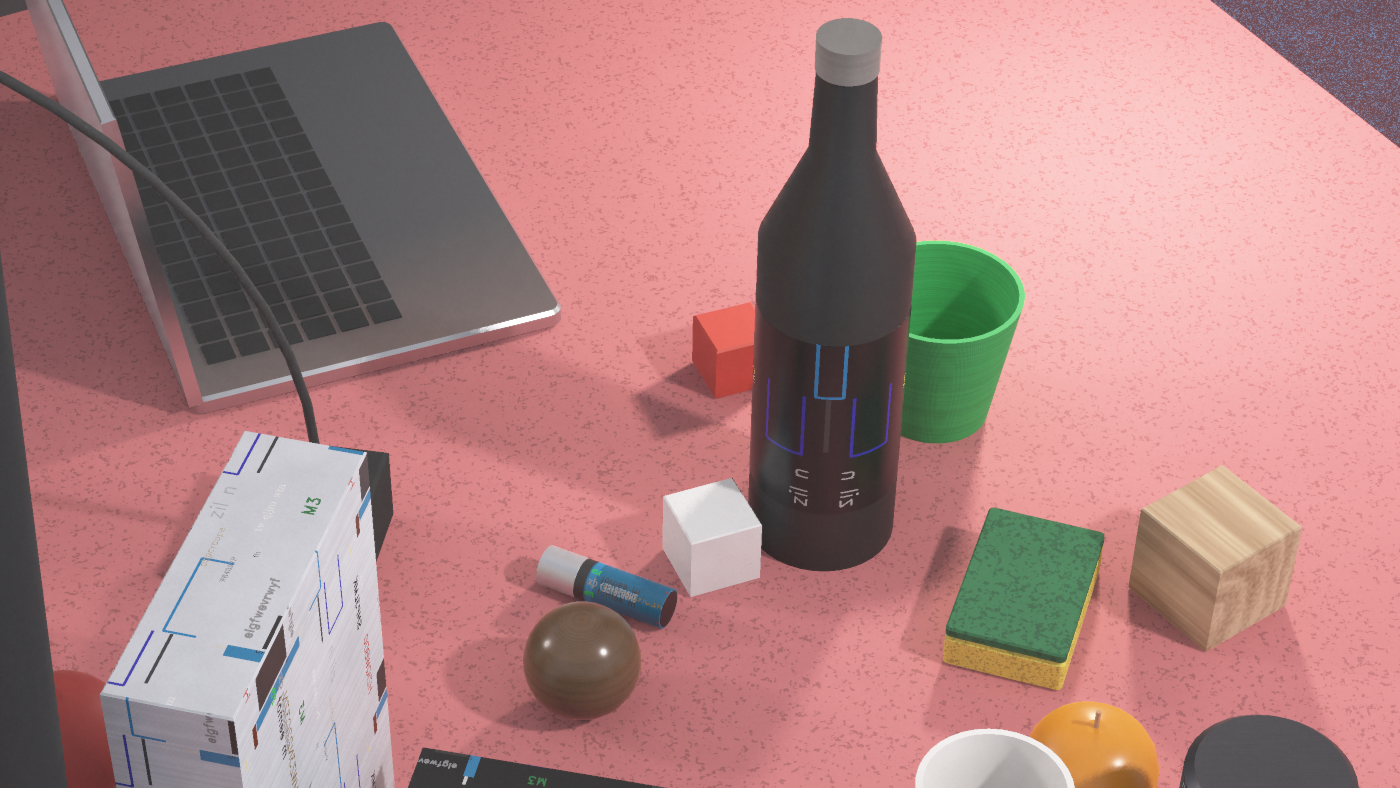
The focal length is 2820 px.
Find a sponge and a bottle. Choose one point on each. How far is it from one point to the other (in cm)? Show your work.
Sponge: pixel (1023, 598), depth ~ 139.5 cm
Bottle: pixel (832, 327), depth ~ 133.8 cm
Offset across the image ~ 16.4 cm
Depth offset = 139.5 - 133.8 = 5.7 cm
Straight-line distance = sqrt(offset across the image**2 + depth offset**2) = sqrt(16.4**2 + 5.7**2) = 17.4 cm
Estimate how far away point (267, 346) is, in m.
1.55
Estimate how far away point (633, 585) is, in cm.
140.5
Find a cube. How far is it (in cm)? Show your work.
Position in the image: (1214, 557)
Opposite edges: (1163, 616), (1263, 497)
Apparent span = sqrt((1263 - 1163)**2 + (616 - 497)**2) = 155 px
Physical span ~ 7.8 cm
Distance = focal length * physical span / apparent span = 2820 * 7.8 / 155 = 141.9 cm
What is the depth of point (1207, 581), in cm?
137.9
